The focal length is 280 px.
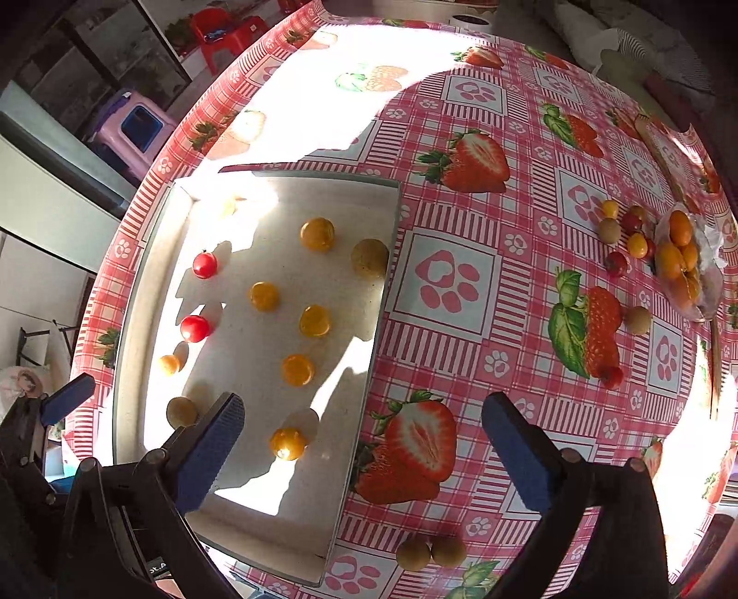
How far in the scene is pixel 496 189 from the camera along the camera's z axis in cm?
20.5

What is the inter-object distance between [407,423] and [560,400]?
0.12 m

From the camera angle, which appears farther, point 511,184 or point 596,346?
point 511,184

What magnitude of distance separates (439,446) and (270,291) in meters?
0.16

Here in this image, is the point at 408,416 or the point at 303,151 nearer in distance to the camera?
the point at 408,416

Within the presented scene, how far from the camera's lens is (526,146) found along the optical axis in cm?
21.3

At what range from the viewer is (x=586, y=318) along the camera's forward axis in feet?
0.57

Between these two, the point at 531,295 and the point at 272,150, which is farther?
the point at 272,150

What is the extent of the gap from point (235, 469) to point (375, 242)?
19.8cm

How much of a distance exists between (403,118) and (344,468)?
310 mm

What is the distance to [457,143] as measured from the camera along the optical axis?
21.9 cm

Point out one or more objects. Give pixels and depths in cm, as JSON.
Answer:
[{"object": "shallow white tray", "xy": [138, 322], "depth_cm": 19.4}]

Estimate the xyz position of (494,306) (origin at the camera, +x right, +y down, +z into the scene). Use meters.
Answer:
(0.094, -0.006, 0.187)

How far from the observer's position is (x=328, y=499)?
17.0 cm

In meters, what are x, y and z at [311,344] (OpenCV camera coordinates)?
(-0.034, 0.021, 0.193)

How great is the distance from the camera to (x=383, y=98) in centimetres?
24.3

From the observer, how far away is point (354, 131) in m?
0.23

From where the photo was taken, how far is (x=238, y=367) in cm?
19.5
